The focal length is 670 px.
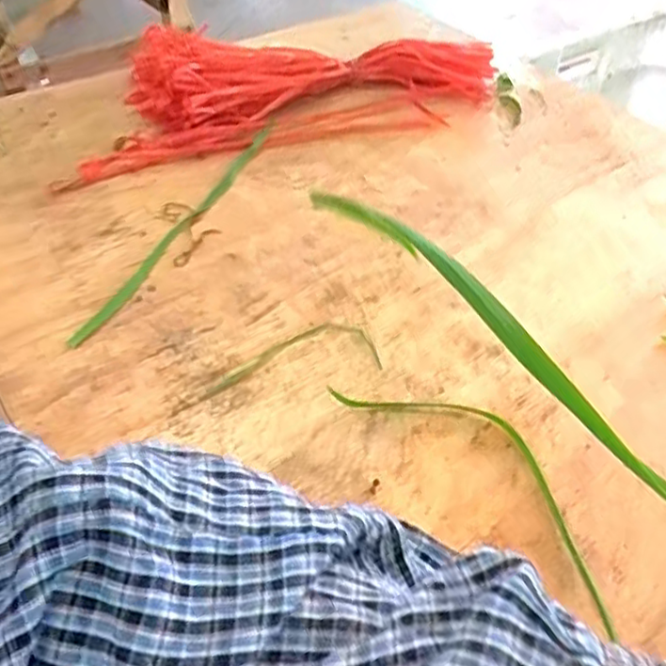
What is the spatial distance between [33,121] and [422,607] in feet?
1.65

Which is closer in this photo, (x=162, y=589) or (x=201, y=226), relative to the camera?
(x=162, y=589)

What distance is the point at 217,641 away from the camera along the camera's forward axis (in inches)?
6.22

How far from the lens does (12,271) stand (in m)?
0.45

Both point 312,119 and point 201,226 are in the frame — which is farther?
point 312,119

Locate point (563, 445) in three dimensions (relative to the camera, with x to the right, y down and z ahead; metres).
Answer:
(0.129, 0.063, 0.373)

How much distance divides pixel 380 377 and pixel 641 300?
0.20m

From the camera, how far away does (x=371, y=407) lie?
38.6cm

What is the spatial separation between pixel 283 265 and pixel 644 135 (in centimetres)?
38.7

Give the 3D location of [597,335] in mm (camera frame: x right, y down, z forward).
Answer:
(173, 2, 435)

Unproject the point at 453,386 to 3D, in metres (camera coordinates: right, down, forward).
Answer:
(0.072, 0.032, 0.399)

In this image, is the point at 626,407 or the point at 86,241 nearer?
the point at 626,407

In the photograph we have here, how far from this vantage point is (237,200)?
1.678 ft

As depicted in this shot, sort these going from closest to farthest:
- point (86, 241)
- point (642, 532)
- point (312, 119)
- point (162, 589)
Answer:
1. point (162, 589)
2. point (642, 532)
3. point (86, 241)
4. point (312, 119)

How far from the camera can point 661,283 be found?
1.554 ft

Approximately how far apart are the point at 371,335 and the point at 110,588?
0.932ft

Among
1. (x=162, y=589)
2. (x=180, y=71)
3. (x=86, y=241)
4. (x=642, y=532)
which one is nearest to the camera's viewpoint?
(x=162, y=589)

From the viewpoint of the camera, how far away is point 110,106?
598mm

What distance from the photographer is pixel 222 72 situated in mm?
542

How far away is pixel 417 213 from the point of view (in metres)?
0.51

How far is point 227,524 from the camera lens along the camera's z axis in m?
0.18

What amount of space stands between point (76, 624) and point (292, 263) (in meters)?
0.34

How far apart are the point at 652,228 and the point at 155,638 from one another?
19.19 inches
